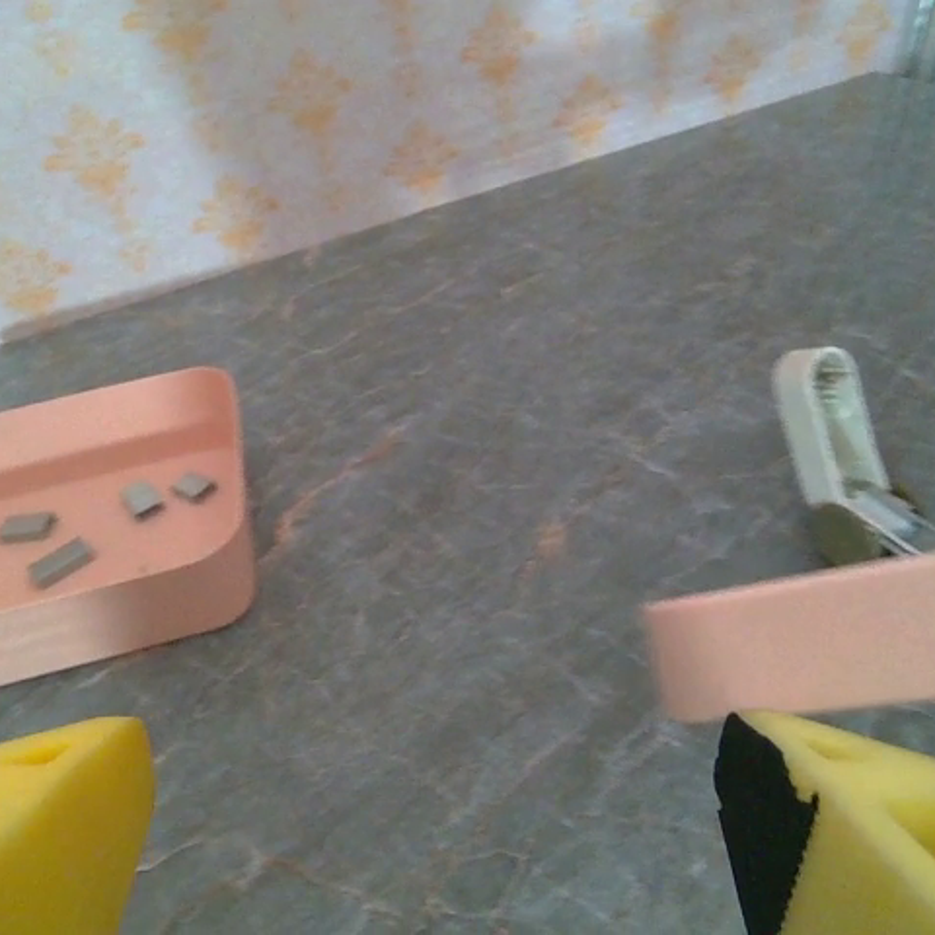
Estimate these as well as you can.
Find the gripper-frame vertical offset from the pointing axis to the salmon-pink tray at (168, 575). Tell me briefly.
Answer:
It's 74mm down.
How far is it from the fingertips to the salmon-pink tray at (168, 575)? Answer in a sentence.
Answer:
The distance separating the salmon-pink tray at (168, 575) from the fingertips is 189mm.
